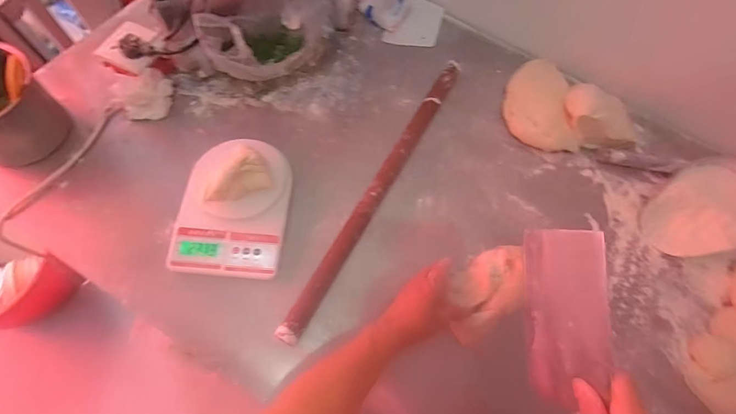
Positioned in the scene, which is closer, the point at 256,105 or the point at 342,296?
the point at 342,296

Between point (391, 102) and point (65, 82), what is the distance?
0.584 metres

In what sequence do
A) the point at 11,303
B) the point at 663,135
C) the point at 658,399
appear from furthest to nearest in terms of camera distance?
1. the point at 11,303
2. the point at 663,135
3. the point at 658,399

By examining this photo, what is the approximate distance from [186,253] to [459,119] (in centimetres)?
50.8

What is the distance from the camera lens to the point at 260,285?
52.0 cm

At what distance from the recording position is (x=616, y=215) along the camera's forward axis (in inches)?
24.16

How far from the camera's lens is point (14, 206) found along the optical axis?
1.789ft

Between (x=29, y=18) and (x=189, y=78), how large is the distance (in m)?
0.450

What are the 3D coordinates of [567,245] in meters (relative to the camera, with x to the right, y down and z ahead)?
(0.204, 0.039, 0.372)

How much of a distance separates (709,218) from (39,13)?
1360mm

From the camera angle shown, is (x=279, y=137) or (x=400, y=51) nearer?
(x=279, y=137)

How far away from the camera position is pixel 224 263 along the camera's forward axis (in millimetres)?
513

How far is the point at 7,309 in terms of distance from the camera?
973 mm

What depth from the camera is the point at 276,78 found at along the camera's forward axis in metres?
0.660

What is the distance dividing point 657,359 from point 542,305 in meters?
0.297

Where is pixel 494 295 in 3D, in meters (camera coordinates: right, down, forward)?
(0.170, 0.119, 0.491)

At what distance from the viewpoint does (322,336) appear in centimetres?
50.6

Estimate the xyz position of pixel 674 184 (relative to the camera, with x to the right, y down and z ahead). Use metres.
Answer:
(0.510, -0.037, 0.605)

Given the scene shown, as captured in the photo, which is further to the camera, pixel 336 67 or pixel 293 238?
pixel 336 67

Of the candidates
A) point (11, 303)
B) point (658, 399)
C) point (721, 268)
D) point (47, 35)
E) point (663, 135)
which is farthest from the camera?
point (11, 303)

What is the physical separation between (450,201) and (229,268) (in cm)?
35.5

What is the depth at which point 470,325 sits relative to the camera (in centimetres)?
50.0

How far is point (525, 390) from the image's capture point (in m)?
0.478
